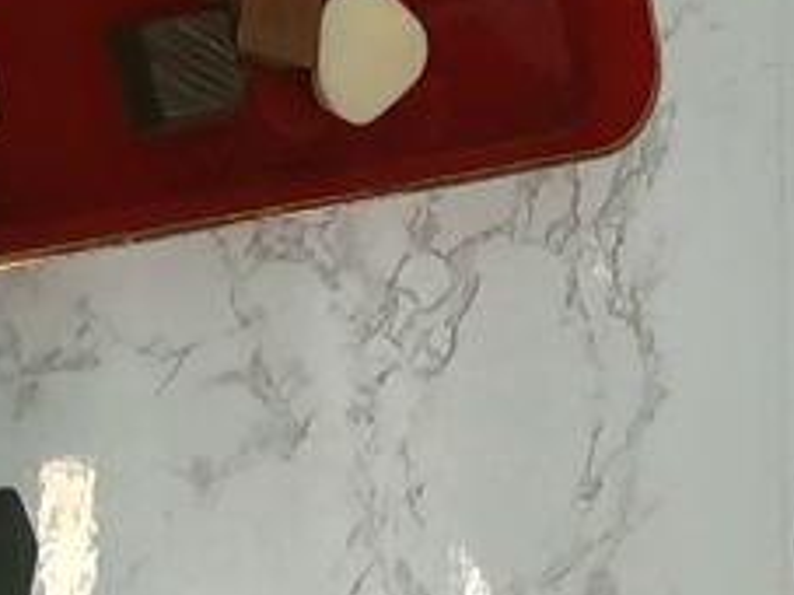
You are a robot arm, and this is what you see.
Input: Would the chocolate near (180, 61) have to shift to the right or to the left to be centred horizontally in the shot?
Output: Right
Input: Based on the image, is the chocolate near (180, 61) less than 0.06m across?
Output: Yes
